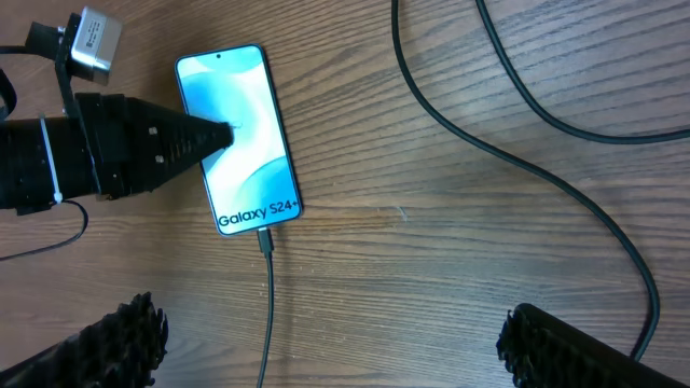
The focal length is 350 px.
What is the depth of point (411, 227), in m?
0.282
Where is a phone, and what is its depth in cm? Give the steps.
Location: (223, 75)
Opposite edges: (217, 51), (262, 226)
Span in pixels = √((262 − 217)² + (226 − 51)²) = 181 px
Physical span ≈ 15.9 cm
Distance = focal length × physical span ÷ span in pixels = 350 × 15.9 ÷ 181 = 30.7 cm
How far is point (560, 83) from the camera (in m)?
0.223
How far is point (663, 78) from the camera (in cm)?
20.1
